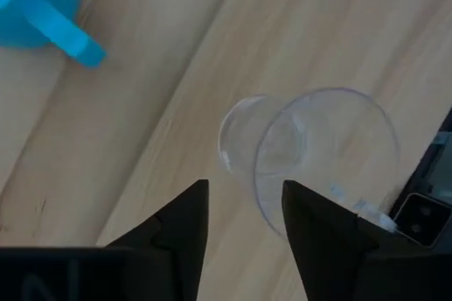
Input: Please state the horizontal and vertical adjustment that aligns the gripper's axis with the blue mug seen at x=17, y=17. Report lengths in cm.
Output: 10.4 centimetres to the left / 6.7 centimetres up.
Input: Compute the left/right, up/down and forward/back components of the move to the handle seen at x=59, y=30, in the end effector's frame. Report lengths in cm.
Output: 8.9 centimetres to the left / 6.2 centimetres up / 5.1 centimetres forward.
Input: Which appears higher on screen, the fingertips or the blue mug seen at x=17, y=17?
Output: The blue mug seen at x=17, y=17.
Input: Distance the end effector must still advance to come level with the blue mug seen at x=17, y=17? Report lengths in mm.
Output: ~44 millimetres.
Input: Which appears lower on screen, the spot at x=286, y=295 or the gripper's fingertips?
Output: The spot at x=286, y=295.
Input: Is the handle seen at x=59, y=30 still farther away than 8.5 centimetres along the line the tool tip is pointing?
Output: No.
